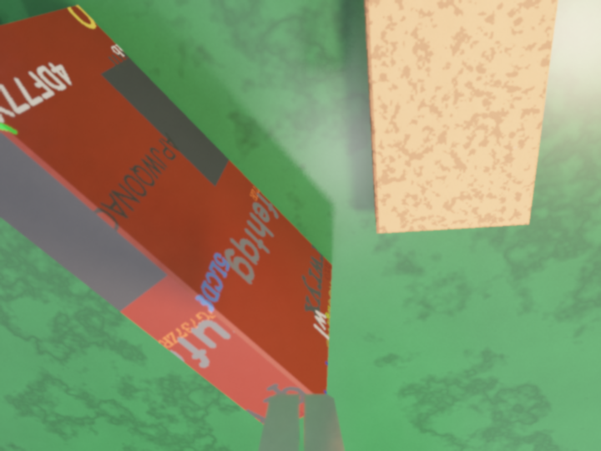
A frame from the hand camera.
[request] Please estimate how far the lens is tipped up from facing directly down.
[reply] ~31°.
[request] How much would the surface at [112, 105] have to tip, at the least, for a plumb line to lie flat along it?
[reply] ~0°.
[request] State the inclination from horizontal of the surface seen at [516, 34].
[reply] ~0°.
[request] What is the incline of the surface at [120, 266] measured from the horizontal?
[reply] ~0°.
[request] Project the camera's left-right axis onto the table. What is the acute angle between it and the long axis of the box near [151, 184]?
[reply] ~49°.
